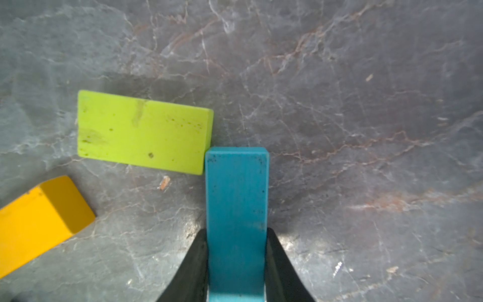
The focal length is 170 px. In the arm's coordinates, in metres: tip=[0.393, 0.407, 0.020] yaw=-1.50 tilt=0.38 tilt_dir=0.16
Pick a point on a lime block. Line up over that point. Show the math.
Lime block: pixel (142, 132)
Going straight down, the gripper lands at: (238, 242)
Error right in the picture ≈ -0.045 m
Error up in the picture ≈ 0.057 m
Picture right, in the arm's axes = (cos(yaw), sin(yaw)) = (cos(-1.50), sin(-1.50)) = (0.071, -0.997)
Picture up, in the arm's axes = (-sin(yaw), cos(yaw)) = (0.997, 0.071)
Move = error right × picture right + error up × picture up = -0.045 × (0.071, -0.997) + 0.057 × (0.997, 0.071) = (0.054, 0.049) m
New position = tip + move = (0.393, 0.407) + (0.054, 0.049) = (0.447, 0.456) m
Length of the move = √(0.054² + 0.049²) = 0.073 m
Lined up before the move (within 0.02 m)? 0.073 ≥ 0.02, so no
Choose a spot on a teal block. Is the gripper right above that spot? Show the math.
Teal block: pixel (236, 209)
Going straight down, the gripper lands at: (238, 242)
Error right in the picture ≈ 0.000 m
Error up in the picture ≈ 0.024 m
Picture right, in the arm's axes = (cos(yaw), sin(yaw)) = (cos(-1.50), sin(-1.50)) = (0.071, -0.997)
Picture up, in the arm's axes = (-sin(yaw), cos(yaw)) = (0.997, 0.071)
Move = error right × picture right + error up × picture up = 0.000 × (0.071, -0.997) + 0.024 × (0.997, 0.071) = (0.024, 0.002) m
New position = tip + move = (0.393, 0.407) + (0.024, 0.002) = (0.417, 0.409) m
Length of the move = √(0.024² + 0.002²) = 0.024 m
Lined up (within 0.02 m)? 0.024 ≥ 0.02, so no
